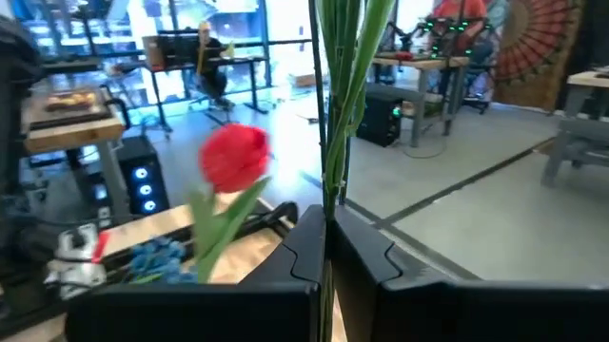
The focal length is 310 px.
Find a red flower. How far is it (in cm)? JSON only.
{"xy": [233, 152], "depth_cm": 16.1}
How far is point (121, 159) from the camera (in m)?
1.833
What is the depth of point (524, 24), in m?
3.771
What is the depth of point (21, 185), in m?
0.406
